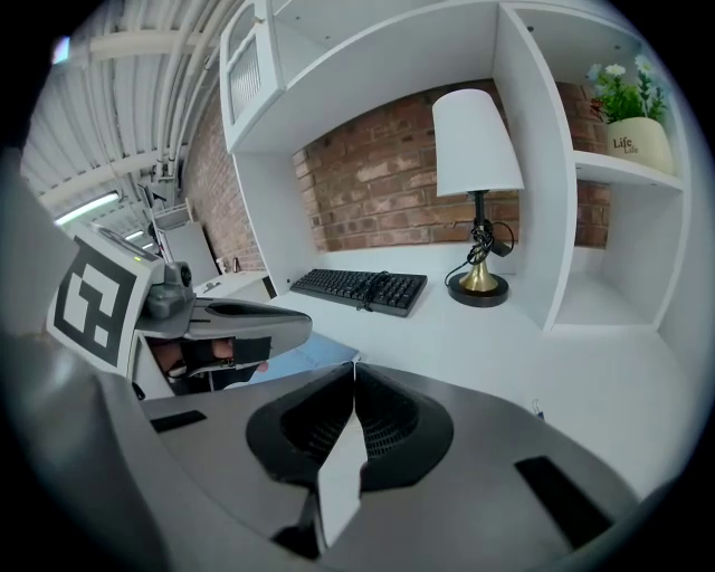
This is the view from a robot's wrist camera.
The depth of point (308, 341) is 11.5 in.
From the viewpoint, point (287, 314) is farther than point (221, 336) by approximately 2.1 in.
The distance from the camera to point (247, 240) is 46.6 in.
